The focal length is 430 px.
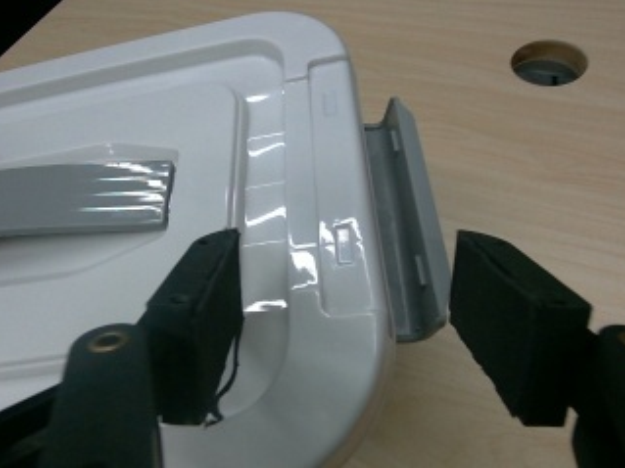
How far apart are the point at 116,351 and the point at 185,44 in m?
0.15

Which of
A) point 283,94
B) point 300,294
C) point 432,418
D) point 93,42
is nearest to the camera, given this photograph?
point 300,294

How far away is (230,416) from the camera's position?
0.289ft

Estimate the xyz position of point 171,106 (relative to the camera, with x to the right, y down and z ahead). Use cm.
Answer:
(-5.7, -5.1, 17.0)

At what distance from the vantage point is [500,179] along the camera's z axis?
0.26 metres

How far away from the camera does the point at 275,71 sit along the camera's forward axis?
0.17 metres

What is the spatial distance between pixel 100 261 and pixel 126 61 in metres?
0.09

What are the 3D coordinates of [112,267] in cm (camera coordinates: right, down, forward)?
(-6.0, 1.0, 12.8)

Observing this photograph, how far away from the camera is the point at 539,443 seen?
191mm

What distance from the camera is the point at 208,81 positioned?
0.17 meters

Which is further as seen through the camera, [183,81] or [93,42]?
[93,42]

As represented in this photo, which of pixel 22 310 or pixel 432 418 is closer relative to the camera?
pixel 22 310

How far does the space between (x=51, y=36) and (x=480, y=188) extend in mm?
490

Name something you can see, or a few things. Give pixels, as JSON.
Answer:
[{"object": "grey side latch", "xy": [406, 234]}]

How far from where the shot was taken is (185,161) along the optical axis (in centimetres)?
15.2

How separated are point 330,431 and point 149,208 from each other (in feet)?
0.30

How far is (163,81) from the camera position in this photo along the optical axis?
0.18m

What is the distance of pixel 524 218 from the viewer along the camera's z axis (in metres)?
0.25
